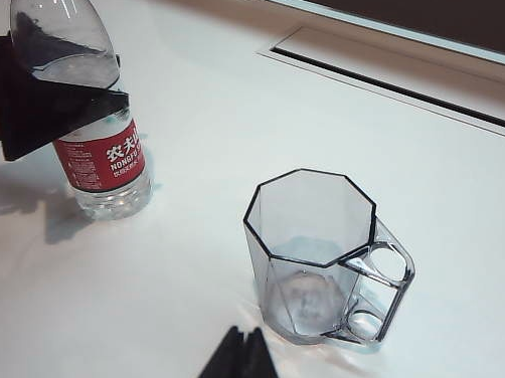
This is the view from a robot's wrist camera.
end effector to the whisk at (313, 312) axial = not visible
mug in frame = YES
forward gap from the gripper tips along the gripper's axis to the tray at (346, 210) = can't see any tray
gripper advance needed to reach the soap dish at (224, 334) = not in view
